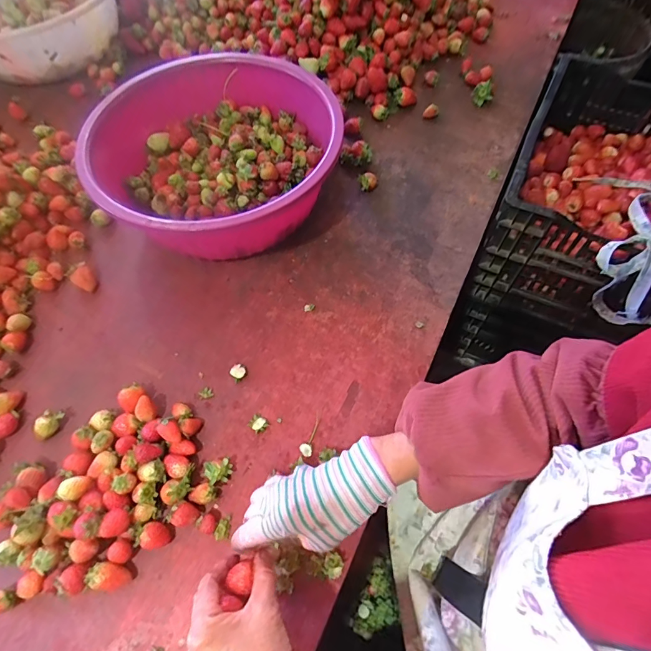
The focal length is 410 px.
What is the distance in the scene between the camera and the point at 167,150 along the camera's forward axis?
62.3cm

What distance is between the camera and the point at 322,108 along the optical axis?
22.41 inches

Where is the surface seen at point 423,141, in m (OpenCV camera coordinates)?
(0.164, -0.306, 0.681)

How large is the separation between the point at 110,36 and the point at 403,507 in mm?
957

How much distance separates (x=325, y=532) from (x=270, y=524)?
4.3 centimetres

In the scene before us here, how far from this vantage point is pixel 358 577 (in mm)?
647

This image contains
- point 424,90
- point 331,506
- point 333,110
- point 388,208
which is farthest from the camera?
point 424,90

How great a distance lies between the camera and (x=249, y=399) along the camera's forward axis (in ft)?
1.58

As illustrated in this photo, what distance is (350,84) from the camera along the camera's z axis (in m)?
0.71

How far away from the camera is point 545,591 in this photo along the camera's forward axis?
0.23 metres

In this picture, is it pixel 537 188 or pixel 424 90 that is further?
pixel 424 90

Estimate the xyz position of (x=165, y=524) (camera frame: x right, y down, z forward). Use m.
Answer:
(-0.161, 0.200, 0.411)

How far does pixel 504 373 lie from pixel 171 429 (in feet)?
1.11

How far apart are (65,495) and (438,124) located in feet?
2.43

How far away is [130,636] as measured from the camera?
375mm

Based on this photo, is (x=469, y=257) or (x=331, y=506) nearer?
(x=331, y=506)

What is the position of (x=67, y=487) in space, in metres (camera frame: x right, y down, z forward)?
(-0.257, 0.162, 0.407)

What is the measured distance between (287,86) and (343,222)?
21.7cm

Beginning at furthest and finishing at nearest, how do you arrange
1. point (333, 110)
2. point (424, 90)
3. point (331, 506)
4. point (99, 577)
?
point (424, 90) → point (333, 110) → point (99, 577) → point (331, 506)

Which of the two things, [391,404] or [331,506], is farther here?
[391,404]

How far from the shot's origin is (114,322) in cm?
53.6

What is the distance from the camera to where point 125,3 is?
79.8 cm

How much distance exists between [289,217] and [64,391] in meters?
0.35
